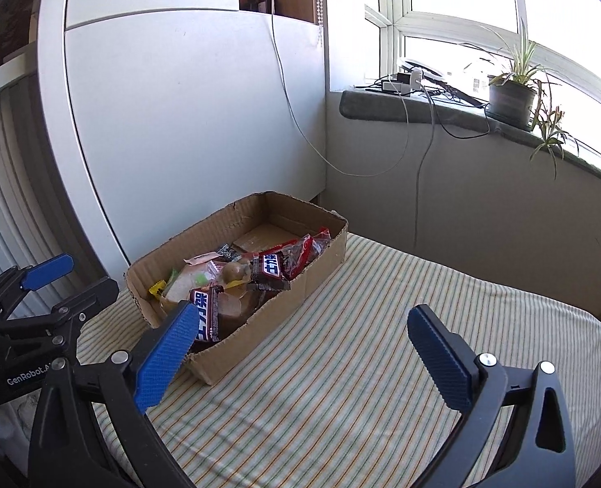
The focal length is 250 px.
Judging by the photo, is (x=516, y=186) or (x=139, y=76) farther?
(x=516, y=186)

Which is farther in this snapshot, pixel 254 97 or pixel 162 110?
pixel 254 97

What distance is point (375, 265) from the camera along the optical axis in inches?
13.45

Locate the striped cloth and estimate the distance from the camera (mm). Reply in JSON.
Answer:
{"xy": [382, 343], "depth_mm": 252}

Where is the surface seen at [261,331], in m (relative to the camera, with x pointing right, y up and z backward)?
(-0.039, -0.087, -0.241)

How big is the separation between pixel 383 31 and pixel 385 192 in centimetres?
96.9

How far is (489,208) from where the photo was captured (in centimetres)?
51.1

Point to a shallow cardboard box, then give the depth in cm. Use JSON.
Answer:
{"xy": [324, 256], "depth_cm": 28.8}

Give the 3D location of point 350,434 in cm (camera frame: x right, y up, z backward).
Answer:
(4.4, -17.0, -17.4)

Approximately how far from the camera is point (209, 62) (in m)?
0.314

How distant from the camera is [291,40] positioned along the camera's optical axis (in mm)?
436

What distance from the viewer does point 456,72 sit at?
87.0 cm

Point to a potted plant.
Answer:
[509, 96]

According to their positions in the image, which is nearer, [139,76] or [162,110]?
[139,76]

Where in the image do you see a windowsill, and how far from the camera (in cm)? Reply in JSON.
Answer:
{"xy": [443, 109], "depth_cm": 46.7}

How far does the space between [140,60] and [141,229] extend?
10.01 inches

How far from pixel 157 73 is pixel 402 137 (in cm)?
56.2

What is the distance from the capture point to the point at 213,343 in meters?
0.210

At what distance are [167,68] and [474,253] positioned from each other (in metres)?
0.812

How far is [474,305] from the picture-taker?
0.891ft

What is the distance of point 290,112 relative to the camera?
536 mm
